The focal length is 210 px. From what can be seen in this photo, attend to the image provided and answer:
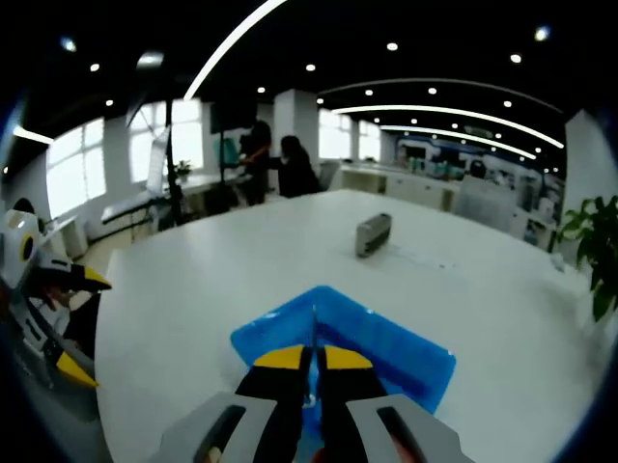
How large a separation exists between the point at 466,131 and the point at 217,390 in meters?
5.346

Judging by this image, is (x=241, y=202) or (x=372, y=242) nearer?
(x=372, y=242)

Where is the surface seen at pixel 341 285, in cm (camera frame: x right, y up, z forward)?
(4.7, -6.3, 31.7)

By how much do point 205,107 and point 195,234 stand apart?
4298 mm

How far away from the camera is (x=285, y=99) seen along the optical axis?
10.301 ft

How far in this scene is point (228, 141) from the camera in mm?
1482

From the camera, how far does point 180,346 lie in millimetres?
190

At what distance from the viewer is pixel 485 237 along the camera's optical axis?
0.512 meters

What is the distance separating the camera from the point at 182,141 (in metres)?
3.148

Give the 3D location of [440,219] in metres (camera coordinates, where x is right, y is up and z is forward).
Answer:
(0.491, 0.101, 0.665)

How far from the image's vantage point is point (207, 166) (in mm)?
3633

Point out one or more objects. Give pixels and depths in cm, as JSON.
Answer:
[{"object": "container", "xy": [397, 352], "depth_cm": 16.5}]

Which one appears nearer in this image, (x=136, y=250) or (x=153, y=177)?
(x=136, y=250)

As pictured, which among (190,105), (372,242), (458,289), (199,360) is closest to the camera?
(199,360)

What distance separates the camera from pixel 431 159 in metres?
3.867

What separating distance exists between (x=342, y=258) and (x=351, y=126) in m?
5.653

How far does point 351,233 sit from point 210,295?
364 millimetres

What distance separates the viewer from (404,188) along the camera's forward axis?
87.28 inches
